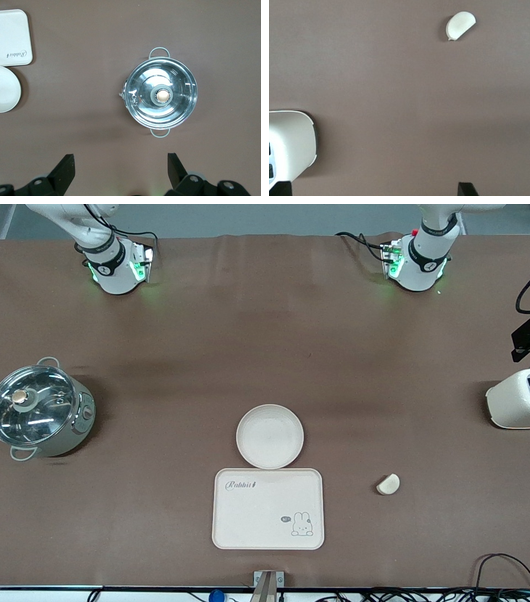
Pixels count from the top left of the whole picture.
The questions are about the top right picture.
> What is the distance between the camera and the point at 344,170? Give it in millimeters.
650
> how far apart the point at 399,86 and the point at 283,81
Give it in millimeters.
265
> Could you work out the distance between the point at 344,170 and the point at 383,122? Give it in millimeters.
144
